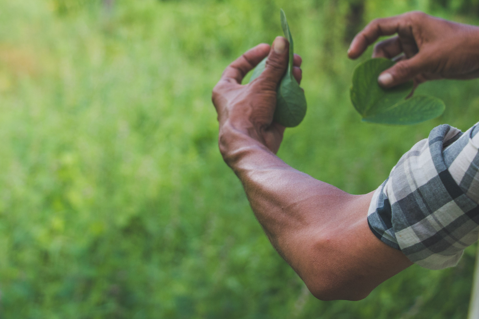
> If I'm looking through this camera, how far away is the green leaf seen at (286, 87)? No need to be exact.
645 millimetres
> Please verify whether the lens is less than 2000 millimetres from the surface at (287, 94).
Yes
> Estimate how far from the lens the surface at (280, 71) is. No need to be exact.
647 millimetres
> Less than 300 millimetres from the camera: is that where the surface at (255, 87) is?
No
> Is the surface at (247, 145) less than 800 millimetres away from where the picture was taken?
Yes
